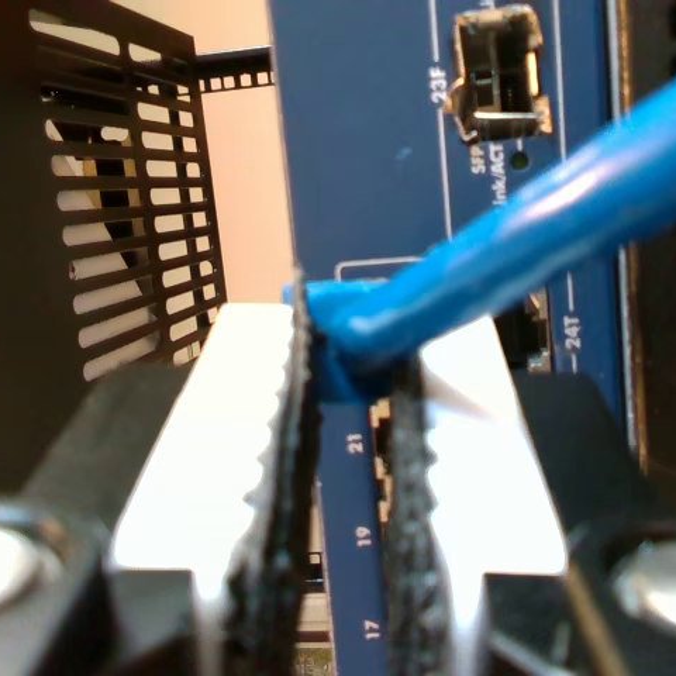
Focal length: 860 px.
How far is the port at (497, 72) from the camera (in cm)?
12.4
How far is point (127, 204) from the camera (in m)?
0.471
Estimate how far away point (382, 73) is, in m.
0.125
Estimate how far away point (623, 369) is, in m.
0.126
